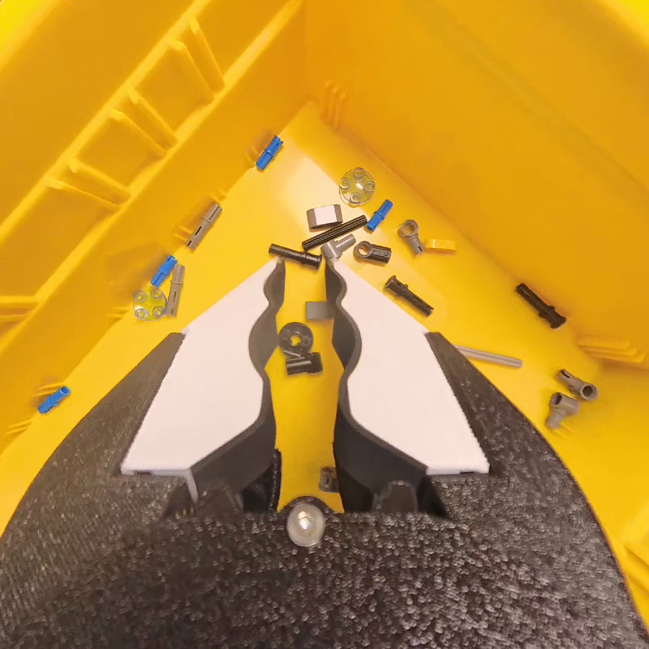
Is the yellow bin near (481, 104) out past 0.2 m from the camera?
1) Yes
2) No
2) No
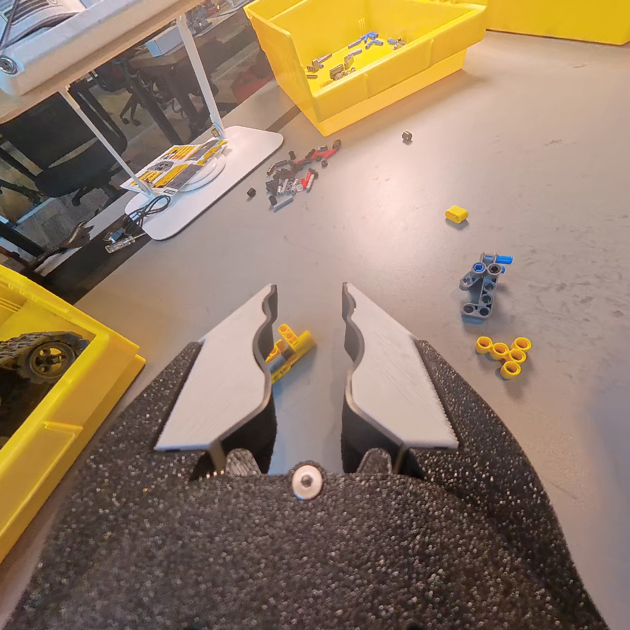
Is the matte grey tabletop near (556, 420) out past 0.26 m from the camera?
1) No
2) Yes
1) No
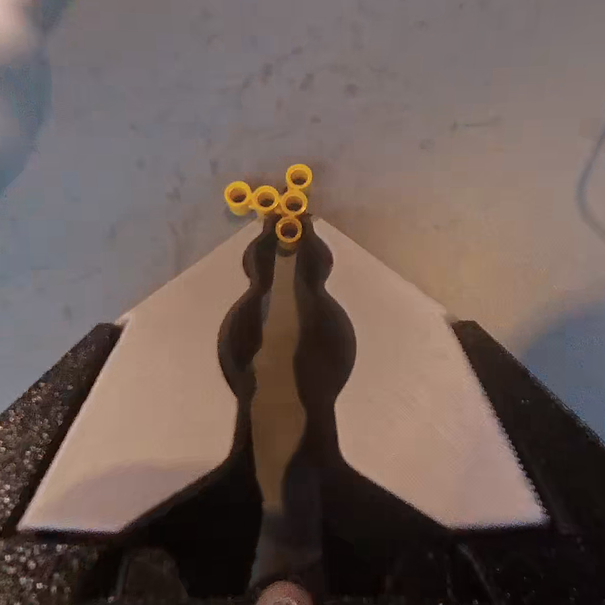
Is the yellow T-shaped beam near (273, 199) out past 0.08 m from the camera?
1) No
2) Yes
2) Yes
